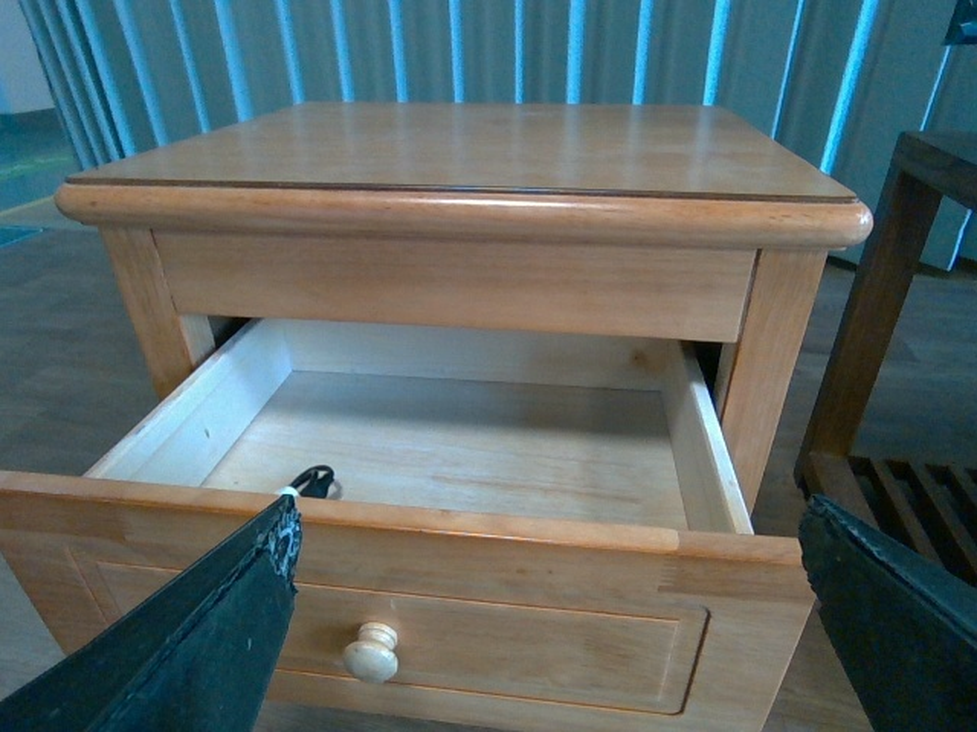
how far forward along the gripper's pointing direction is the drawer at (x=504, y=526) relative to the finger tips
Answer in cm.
10.5 cm
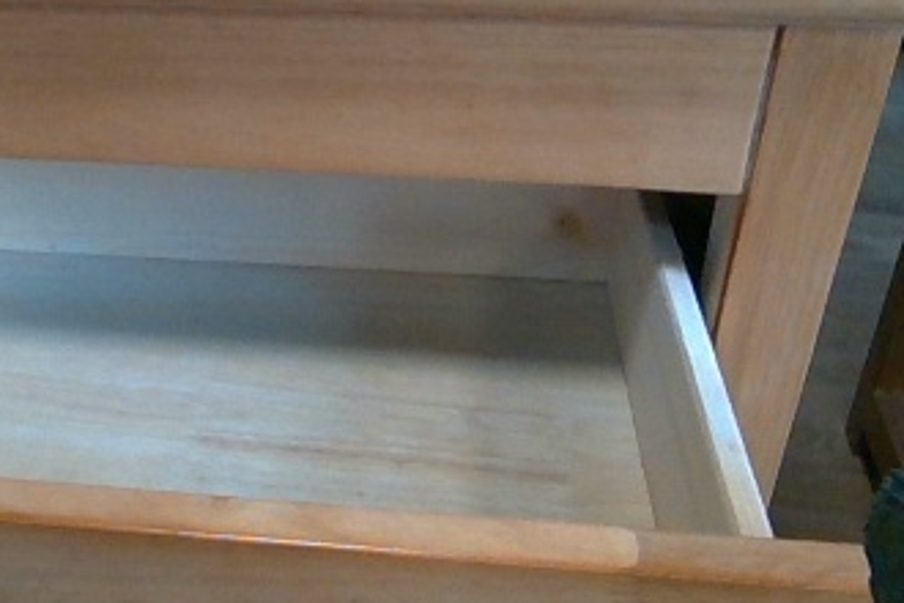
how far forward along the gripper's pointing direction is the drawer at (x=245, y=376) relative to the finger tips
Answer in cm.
30.1 cm
